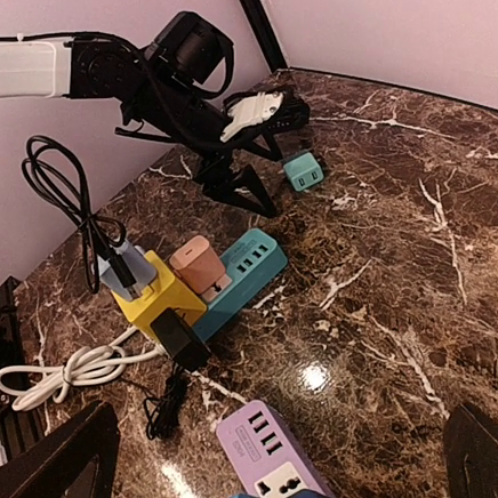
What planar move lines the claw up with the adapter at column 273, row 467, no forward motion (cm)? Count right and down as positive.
(-0.7, +17.9)

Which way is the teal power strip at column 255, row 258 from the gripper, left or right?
left

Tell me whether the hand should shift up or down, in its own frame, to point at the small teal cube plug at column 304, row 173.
down

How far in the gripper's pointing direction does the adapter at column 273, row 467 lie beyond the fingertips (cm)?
9.2

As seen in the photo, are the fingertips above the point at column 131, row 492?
yes

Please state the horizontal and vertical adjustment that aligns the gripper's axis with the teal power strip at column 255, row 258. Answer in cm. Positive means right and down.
(-2.9, +11.1)

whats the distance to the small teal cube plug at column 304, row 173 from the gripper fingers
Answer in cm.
41.1

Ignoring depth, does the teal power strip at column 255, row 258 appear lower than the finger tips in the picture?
no

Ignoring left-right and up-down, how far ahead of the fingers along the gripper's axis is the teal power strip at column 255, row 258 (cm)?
28.9

